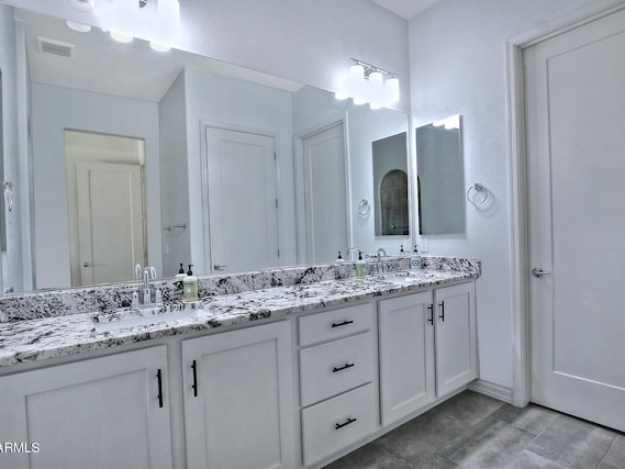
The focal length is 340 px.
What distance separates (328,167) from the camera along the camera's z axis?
235cm

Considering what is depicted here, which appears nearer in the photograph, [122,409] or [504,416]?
[122,409]

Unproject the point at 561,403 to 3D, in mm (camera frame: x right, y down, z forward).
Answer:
(1507, 1022, 2083)

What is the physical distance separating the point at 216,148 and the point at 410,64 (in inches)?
72.2

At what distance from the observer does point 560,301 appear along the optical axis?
2.07m

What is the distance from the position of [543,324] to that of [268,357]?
70.7 inches

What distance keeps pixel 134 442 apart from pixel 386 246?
200cm

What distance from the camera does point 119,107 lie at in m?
1.60

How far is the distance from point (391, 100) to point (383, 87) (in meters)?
0.12

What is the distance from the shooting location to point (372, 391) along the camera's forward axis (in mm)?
1747

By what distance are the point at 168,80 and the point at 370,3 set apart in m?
1.67

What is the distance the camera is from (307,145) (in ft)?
7.27

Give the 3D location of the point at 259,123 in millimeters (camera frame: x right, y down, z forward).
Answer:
(-315, -662, 2042)

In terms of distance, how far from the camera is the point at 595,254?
1.92 m

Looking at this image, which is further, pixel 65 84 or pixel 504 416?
pixel 504 416

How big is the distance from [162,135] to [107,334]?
1028 mm

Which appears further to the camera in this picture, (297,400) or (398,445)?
(398,445)

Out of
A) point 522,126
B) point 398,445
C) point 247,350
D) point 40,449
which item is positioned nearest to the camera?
point 40,449

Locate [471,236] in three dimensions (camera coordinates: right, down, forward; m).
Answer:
(1.11, 0.01, 2.40)

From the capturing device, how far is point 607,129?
6.11ft

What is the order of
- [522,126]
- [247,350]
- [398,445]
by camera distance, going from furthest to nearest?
[522,126] → [398,445] → [247,350]

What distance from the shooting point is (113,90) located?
158 cm

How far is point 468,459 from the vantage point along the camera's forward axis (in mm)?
1703
